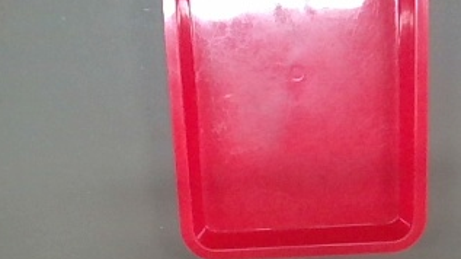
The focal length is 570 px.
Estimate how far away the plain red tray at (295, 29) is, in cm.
58.6
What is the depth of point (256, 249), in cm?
60.9
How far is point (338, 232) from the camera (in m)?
0.625
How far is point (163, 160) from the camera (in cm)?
61.8
